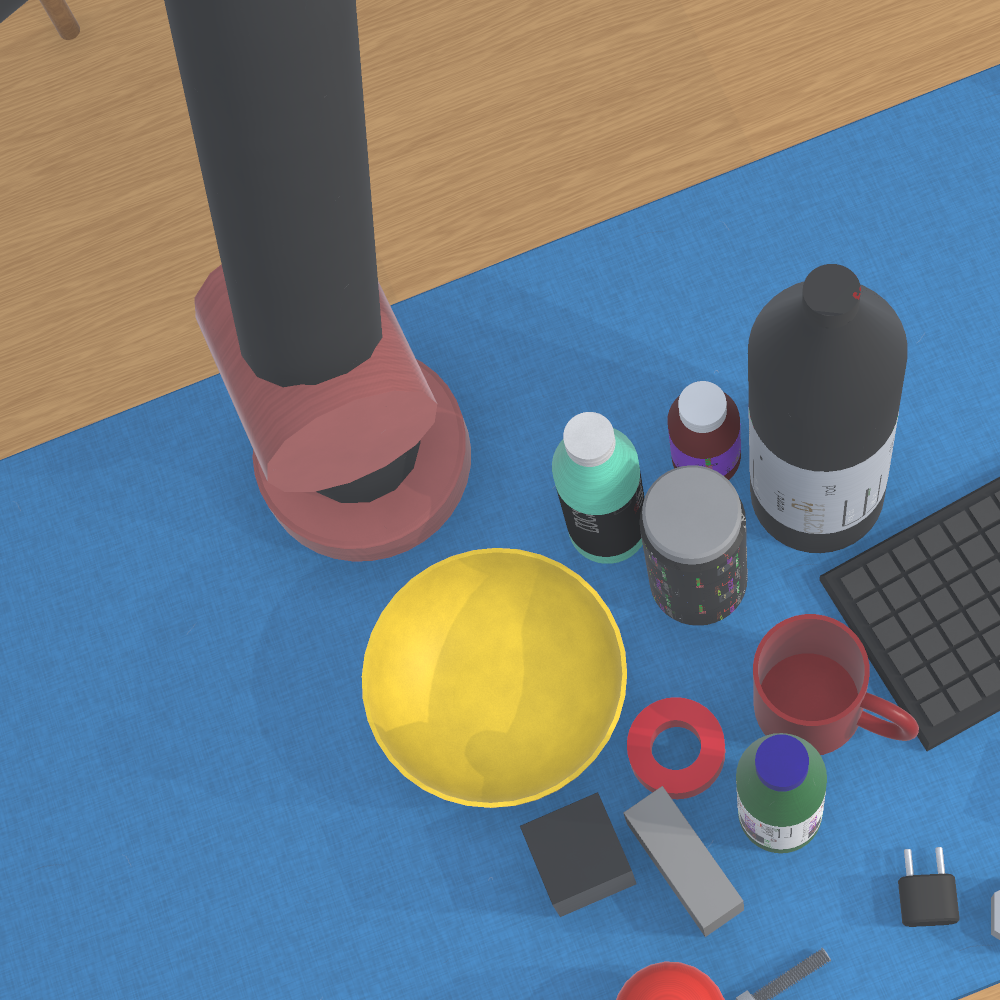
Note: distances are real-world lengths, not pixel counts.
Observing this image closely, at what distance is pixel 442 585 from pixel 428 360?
0.180 m

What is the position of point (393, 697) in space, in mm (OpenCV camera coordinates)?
(-68, 126, 1340)

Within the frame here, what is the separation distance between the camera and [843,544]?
4.453ft

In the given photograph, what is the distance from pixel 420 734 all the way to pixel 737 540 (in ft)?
0.817

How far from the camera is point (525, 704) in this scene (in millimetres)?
1352

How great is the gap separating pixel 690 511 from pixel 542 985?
312mm

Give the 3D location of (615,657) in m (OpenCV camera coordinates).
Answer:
(0.073, 0.099, 1.316)

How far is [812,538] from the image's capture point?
1339 millimetres

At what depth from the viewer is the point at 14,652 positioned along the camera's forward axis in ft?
4.627

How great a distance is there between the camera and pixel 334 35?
3.000ft

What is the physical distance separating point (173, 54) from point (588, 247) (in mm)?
1343

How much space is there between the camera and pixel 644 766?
51.75 inches

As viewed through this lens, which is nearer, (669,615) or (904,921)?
(904,921)

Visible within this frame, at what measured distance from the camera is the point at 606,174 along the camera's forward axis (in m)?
2.525

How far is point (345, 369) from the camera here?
1.191 meters

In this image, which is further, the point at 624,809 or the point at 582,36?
the point at 582,36

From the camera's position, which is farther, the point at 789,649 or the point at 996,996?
the point at 996,996
